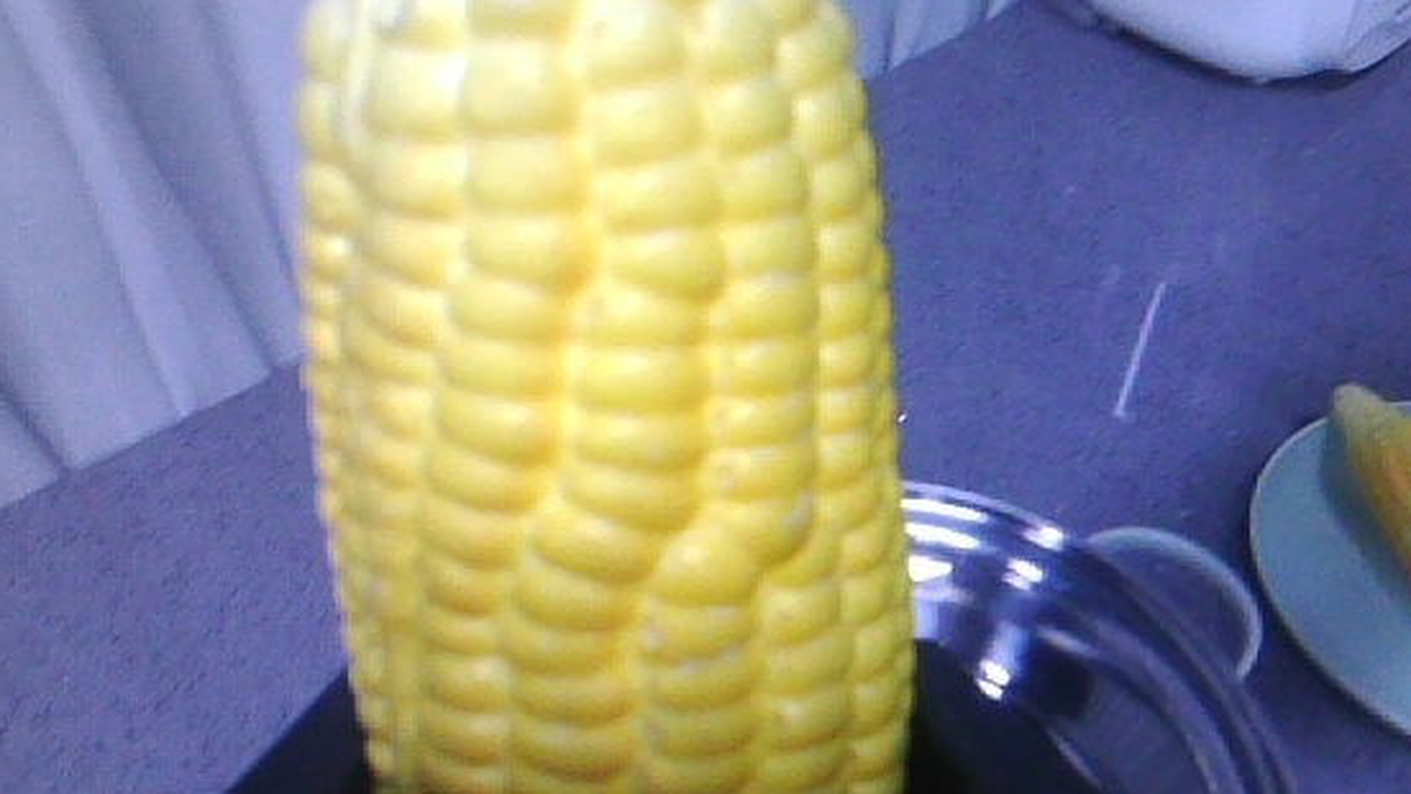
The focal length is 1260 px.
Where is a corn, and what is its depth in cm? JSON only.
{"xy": [597, 308], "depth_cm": 7.7}
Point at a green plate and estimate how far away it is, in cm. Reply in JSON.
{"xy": [1338, 585], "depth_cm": 56.7}
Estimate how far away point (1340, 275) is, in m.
0.704
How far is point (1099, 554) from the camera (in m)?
0.440
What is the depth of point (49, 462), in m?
0.641
